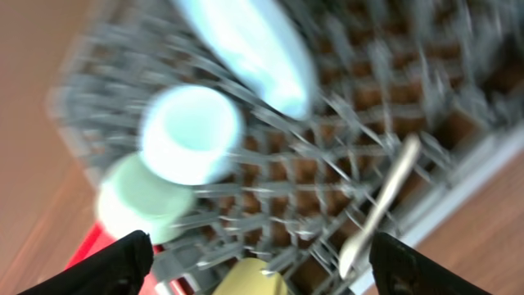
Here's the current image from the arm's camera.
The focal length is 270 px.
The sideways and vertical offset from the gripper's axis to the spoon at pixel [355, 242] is 9.5 cm right and 12.6 cm down.
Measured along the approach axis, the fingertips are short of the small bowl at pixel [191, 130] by 18.8 cm.
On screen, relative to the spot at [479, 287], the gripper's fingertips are higher.
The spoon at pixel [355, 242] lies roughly 20.4 cm from the fingertips.
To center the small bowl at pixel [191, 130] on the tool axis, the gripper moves 7.2 cm left and 2.9 cm down.
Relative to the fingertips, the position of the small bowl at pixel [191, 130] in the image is higher.
